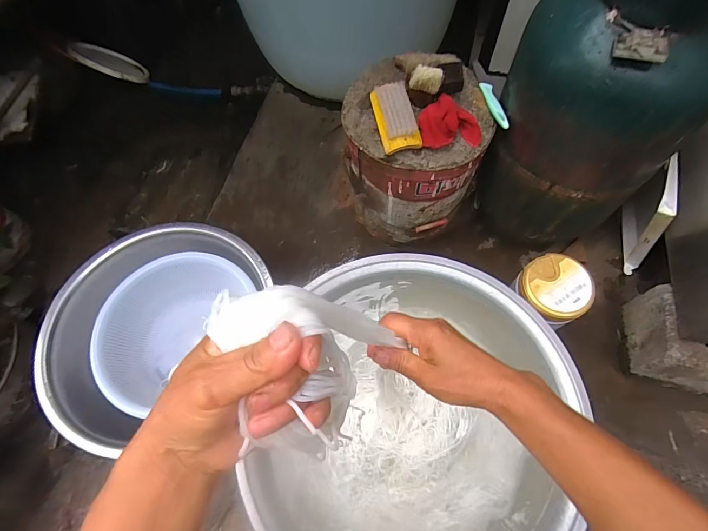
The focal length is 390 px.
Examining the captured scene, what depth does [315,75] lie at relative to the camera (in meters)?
0.991

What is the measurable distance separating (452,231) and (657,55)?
1.636 feet

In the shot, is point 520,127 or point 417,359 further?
point 520,127

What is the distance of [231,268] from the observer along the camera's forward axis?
776 millimetres

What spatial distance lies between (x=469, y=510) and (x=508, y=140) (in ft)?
1.969

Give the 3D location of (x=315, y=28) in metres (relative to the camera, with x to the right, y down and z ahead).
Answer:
(-0.092, -0.561, 0.919)

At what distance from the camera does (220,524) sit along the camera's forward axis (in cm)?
97.6

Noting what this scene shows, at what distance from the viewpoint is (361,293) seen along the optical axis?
2.446 feet

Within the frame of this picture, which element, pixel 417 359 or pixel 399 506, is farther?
pixel 399 506

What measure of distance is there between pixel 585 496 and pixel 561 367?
1.416 feet

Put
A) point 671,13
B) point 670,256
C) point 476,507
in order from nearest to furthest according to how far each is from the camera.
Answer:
point 671,13 → point 476,507 → point 670,256

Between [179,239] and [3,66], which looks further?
[3,66]

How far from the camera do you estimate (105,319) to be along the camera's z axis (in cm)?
73.8

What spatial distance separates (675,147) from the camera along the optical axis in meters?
0.540

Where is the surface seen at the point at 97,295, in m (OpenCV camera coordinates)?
(-0.486, 0.056, 0.733)

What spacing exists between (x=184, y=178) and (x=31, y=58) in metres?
0.603

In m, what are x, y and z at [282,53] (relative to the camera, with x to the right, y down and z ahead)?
(-0.178, -0.525, 0.958)

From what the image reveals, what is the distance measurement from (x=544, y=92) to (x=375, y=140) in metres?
0.254

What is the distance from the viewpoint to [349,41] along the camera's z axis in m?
0.936

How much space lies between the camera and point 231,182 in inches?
38.40

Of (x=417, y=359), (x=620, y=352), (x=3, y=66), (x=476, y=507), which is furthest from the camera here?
(x=3, y=66)

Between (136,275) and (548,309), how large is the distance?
0.776 meters

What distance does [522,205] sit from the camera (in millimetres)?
723
